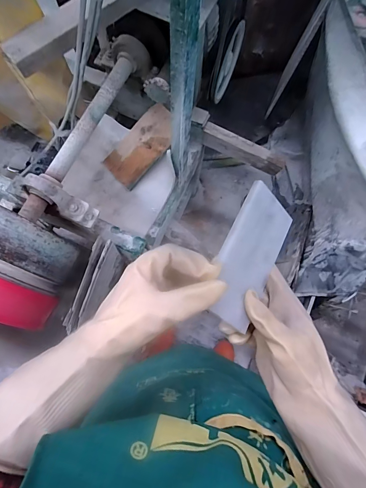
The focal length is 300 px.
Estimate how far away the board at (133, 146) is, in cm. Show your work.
Edge pixels: (171, 114), (115, 178)
True size: about 24.9 cm
Size in pixels = sqrt((171 - 115)^2 + (178 - 114)^2) = 85 px
Distance from the camera = focal length * true size / size in pixels = 300 * 24.9 / 85 = 87.9 cm
